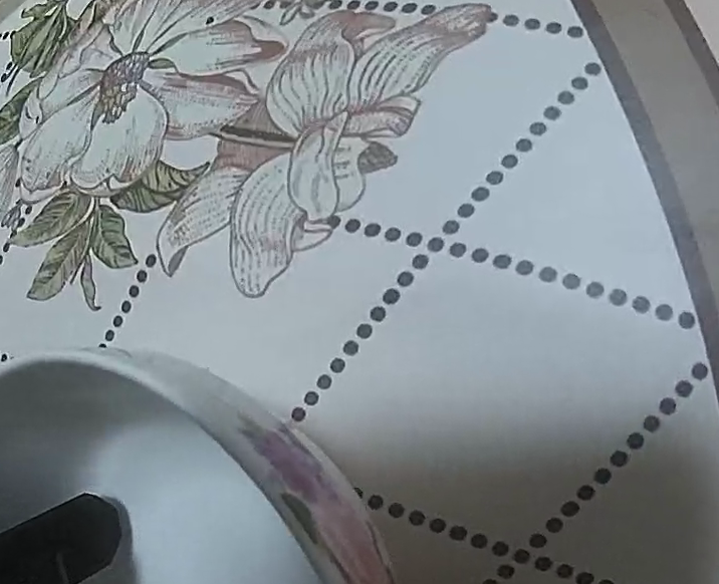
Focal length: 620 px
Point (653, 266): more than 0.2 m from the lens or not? nope
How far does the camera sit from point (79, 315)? Roughly 14.9 cm.
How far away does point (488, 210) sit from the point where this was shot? It's 11.5 cm away.
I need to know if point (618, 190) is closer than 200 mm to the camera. yep
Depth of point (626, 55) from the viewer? 10.9 cm from the camera.
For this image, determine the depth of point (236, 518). Maybe 13.1 cm.
